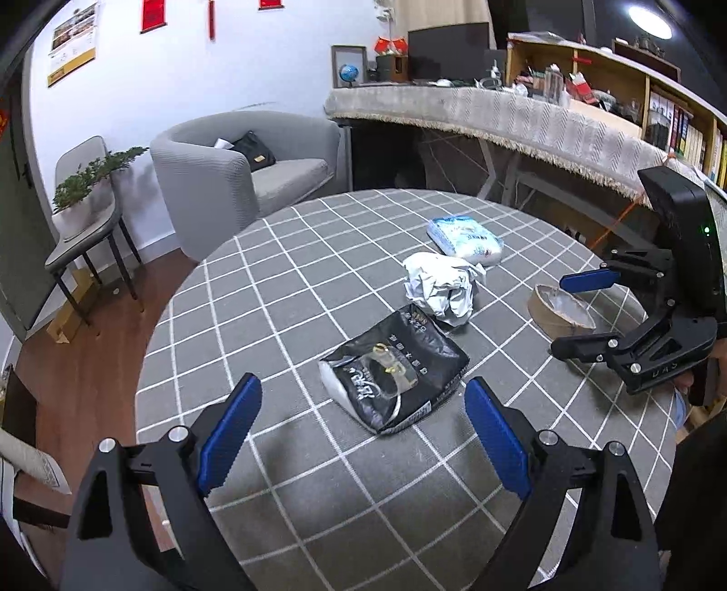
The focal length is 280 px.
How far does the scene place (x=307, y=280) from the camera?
232 mm

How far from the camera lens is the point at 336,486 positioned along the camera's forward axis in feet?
0.375

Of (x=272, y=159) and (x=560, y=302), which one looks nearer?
(x=560, y=302)

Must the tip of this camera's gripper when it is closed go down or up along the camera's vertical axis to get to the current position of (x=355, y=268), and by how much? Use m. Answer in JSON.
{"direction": "up", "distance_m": 0.063}

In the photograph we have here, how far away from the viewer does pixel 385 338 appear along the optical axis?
15.7 centimetres

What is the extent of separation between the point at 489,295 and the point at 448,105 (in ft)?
3.077

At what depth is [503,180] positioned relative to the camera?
1081 mm

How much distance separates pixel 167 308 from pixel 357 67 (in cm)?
177.6

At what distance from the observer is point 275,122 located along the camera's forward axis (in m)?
1.081

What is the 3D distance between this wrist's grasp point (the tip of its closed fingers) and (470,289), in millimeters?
91

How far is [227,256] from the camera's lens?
10.43 inches

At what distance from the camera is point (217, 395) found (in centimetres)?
15.1

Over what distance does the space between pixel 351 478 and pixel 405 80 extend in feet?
6.141

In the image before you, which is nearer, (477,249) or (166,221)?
(477,249)

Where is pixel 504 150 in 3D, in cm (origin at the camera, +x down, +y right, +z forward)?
(-64.1, 60.9, 95.1)

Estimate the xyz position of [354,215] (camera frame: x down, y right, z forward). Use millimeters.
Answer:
(-102, -9, 322)

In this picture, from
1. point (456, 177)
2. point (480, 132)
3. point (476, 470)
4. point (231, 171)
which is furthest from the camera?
point (456, 177)

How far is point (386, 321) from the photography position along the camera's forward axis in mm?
166

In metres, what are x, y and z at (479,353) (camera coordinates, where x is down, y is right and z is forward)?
(0.035, 0.078, 0.172)

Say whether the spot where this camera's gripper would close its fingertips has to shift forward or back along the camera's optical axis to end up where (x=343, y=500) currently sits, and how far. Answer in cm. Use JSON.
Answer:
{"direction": "back", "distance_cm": 2.2}

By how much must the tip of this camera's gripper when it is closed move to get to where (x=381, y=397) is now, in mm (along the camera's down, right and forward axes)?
(12, 10, 1)

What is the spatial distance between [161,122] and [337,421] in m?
1.561

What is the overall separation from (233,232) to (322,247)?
655 mm

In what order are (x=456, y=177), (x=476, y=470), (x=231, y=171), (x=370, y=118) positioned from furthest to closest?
(x=456, y=177) → (x=370, y=118) → (x=231, y=171) → (x=476, y=470)

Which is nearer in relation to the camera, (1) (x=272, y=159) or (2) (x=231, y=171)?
(2) (x=231, y=171)

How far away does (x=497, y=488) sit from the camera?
106 millimetres

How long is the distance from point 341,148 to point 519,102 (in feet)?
3.387
